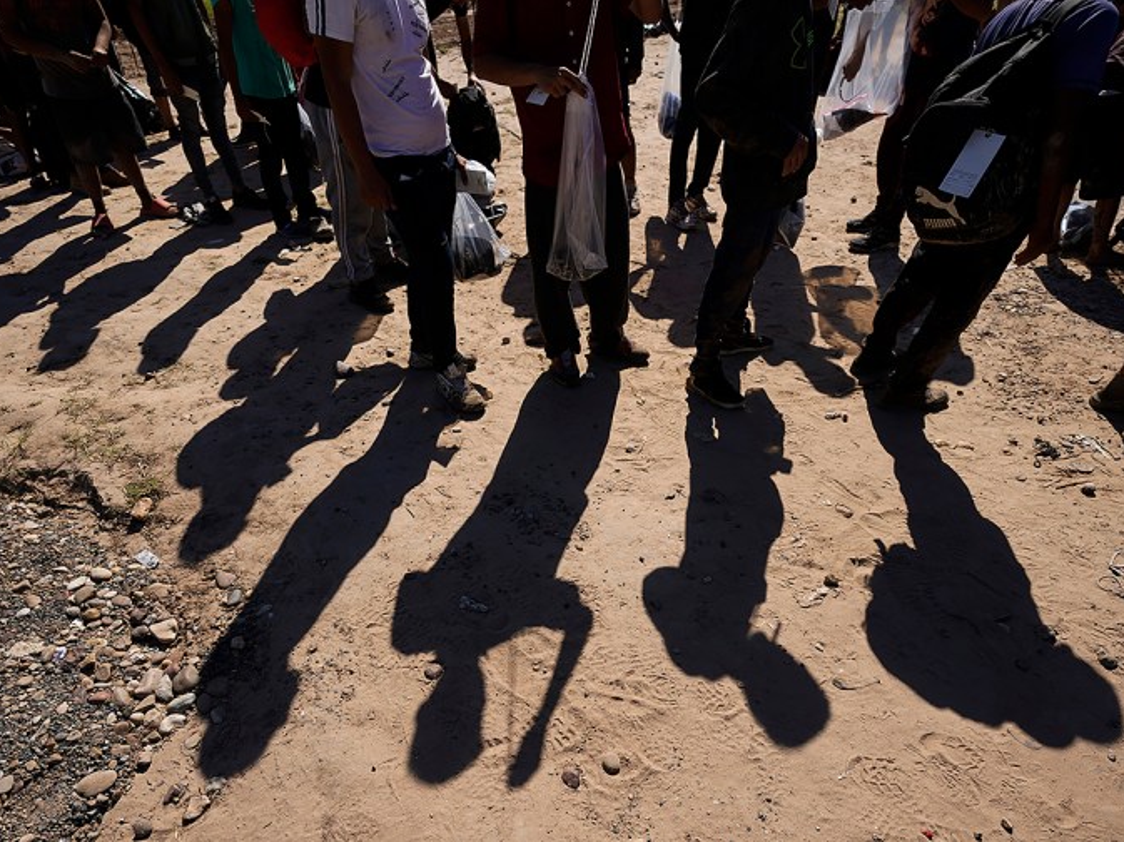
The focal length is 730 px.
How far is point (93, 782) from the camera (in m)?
2.121
